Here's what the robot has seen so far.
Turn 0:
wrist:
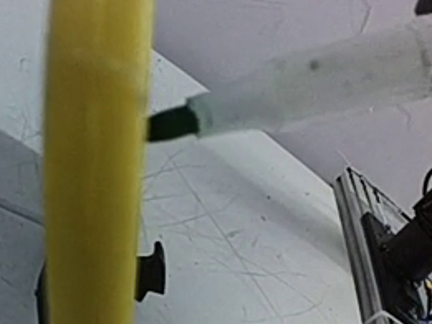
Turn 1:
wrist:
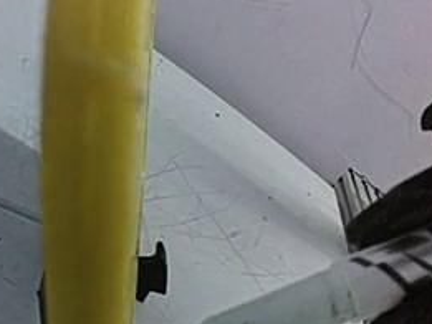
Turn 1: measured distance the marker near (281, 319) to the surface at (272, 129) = 698 mm
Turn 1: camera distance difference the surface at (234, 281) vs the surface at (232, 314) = 341 mm
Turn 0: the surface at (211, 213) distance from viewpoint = 480 mm
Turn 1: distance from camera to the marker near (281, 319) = 81 mm
